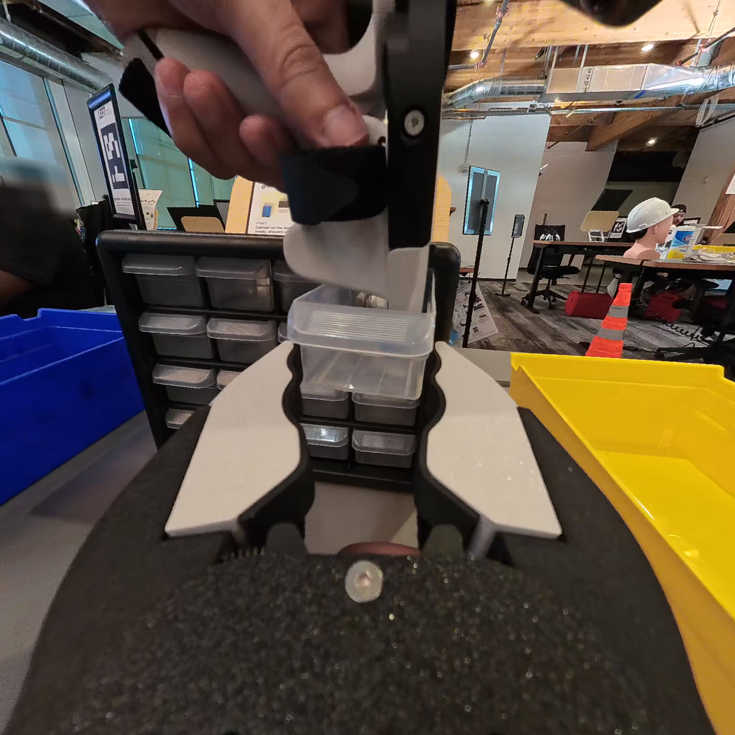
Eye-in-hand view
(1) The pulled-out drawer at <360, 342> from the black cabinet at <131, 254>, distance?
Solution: 9.1 inches.
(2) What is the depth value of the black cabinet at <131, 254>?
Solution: 9.3 inches.
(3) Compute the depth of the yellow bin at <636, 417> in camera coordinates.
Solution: 13.6 inches.
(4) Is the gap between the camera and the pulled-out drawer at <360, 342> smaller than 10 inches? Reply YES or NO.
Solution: YES.
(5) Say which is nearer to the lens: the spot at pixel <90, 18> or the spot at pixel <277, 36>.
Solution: The spot at pixel <277, 36>.
